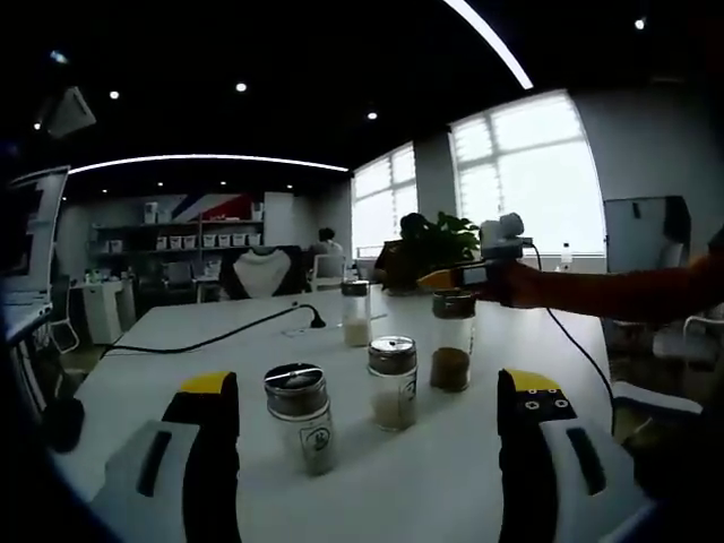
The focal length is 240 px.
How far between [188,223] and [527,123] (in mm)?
5780

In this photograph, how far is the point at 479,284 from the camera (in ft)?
1.076

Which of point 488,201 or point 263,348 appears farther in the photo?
point 488,201

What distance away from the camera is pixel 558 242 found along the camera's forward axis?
1762mm

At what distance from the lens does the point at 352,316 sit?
0.432 m

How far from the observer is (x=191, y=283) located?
331.2 cm

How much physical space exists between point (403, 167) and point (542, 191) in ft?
7.032

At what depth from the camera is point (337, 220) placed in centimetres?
491.0

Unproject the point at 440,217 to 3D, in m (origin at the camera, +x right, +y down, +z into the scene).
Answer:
(0.322, -0.240, 1.035)

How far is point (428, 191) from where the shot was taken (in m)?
2.990

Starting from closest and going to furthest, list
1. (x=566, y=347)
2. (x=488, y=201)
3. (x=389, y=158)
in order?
(x=566, y=347), (x=488, y=201), (x=389, y=158)

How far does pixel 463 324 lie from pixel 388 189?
3.726m

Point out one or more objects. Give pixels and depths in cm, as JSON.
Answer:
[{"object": "white table", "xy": [204, 362], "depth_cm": 31.5}, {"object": "brown-filled bottle", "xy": [451, 339], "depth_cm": 25.2}, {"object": "pale-filled bottle", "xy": [393, 381], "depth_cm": 19.0}]

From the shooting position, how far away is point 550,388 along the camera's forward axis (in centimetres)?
7.4

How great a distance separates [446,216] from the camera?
101.7cm

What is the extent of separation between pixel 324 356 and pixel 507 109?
3034mm

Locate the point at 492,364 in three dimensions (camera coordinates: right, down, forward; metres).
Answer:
(0.189, 0.146, 0.311)

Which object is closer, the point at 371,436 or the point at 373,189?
the point at 371,436
